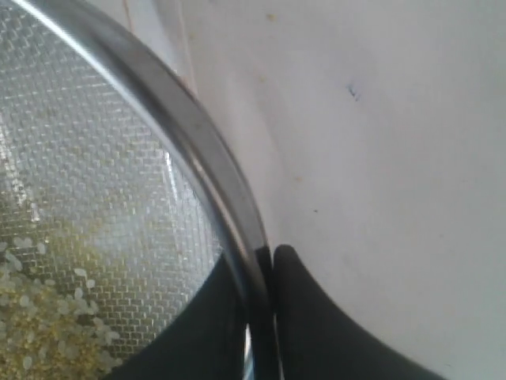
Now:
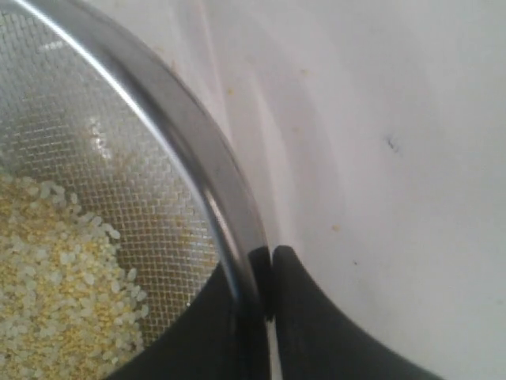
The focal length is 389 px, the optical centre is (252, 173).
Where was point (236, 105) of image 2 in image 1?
[197, 51]
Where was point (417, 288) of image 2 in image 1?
[372, 232]
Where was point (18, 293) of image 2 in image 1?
out of view
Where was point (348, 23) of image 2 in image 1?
out of view
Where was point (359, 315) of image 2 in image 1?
[319, 265]
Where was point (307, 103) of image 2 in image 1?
[273, 50]
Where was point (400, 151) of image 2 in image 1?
[361, 100]
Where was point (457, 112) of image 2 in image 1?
[412, 61]
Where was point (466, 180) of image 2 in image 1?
[417, 126]
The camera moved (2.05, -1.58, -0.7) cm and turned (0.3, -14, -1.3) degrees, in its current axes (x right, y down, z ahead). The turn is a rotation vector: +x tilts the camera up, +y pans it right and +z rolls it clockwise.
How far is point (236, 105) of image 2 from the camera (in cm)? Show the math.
Same point in image 1: (197, 51)
Lens distortion: small
Without the rotation = (197, 51) rotated by (-0.3, 14, 1.3) degrees = (295, 54)
Shift in x = 295 − 236 = 59 px
Pixels from centre = 295 − 252 = 43 px
Depth = (focal length × move right − pixels from centre × move ahead) / shift = (389 × 2.05 − 43 × (-0.7)) / 59 = (797.45 − (-30.1)) / 59 = 827.55 / 59 = 14.0 cm
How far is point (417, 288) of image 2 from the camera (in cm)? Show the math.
Same point in image 1: (372, 232)
Lens distortion: small
Without the rotation = (372, 232) rotated by (-0.3, 14, 1.3) degrees = (486, 245)
Shift in x = 486 − 417 = 69 px
Pixels from centre = 486 − 252 = 234 px
Depth = (focal length × move right − pixels from centre × move ahead) / shift = (389 × 2.05 − 234 × (-0.7)) / 69 = (797.45 − (-163.8)) / 69 = 961.25 / 69 = 13.9 cm
